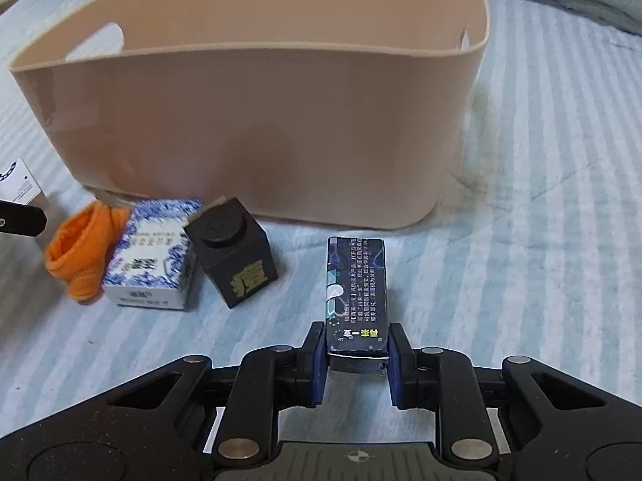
### If this photo were placed immediately to the left of another photo, would the blue-and-white patterned box @ (153, 260) be closer to the join than to this photo's outer edge?
no

### Would the centre of the photo get closer to the orange cloth @ (81, 250) if the orange cloth @ (81, 250) were nudged slightly leftward?
no

### Suppose the orange cloth @ (81, 250) gets bumped rightward in the photo. Does that move it toward the centre?
yes

